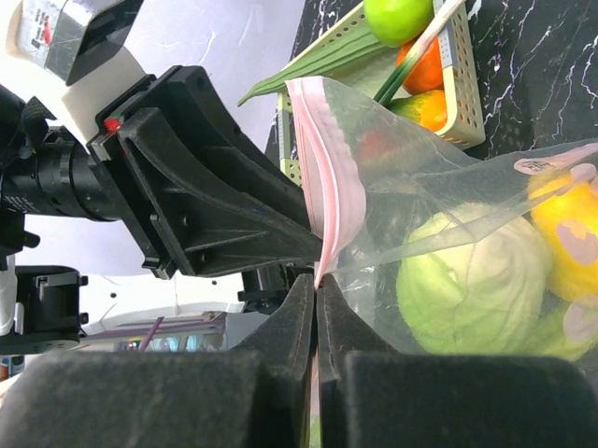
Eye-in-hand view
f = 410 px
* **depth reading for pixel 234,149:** 0.223 metres
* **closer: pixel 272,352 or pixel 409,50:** Pixel 272,352
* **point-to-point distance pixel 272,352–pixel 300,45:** 0.763 metres
